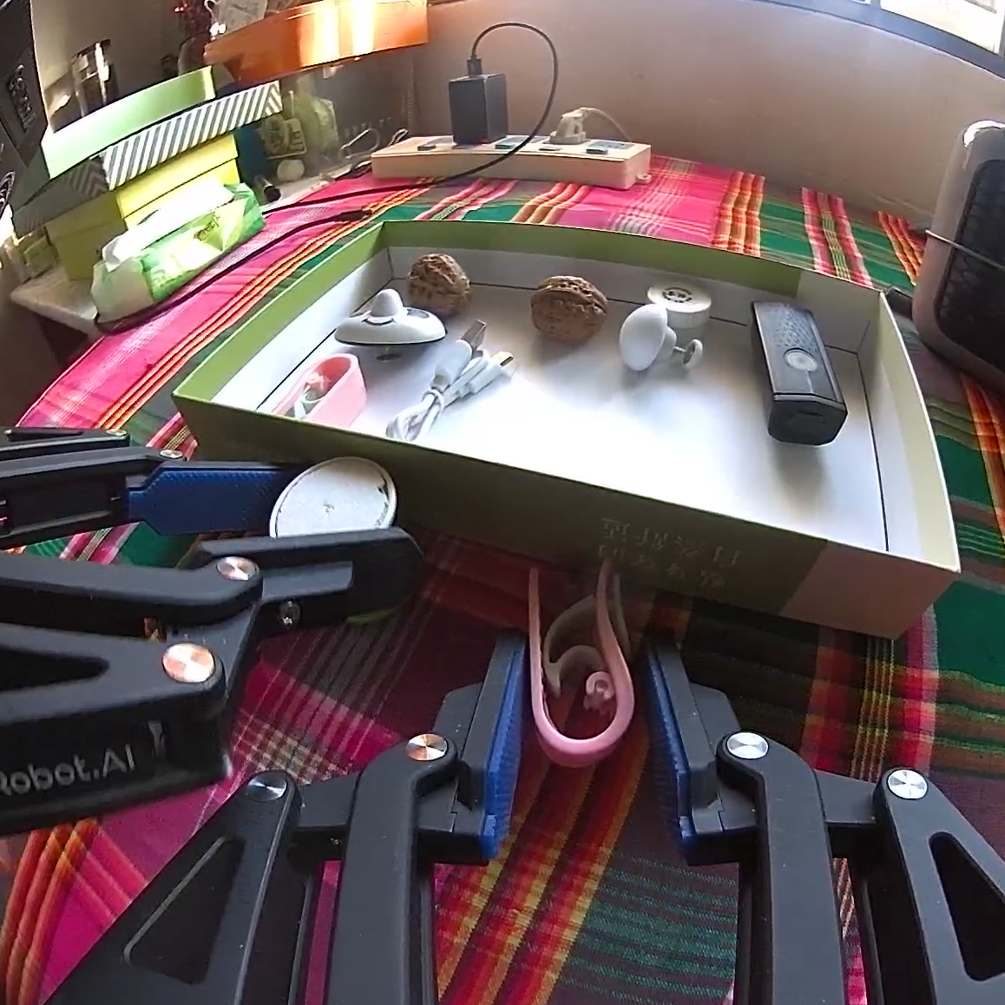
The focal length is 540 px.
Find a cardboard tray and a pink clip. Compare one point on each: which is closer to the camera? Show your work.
Cardboard tray: at (581, 459), depth ~ 17.0 cm
Pink clip: at (609, 679), depth ~ 10.9 cm
Compare the depths: 10.9 < 17.0
Answer: pink clip
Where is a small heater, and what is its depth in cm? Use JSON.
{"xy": [1000, 279], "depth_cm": 17.0}
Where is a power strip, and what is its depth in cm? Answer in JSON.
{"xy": [421, 158], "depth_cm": 39.0}
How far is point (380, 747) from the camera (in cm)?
11.4
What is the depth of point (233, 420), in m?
0.136
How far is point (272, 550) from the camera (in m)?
0.087
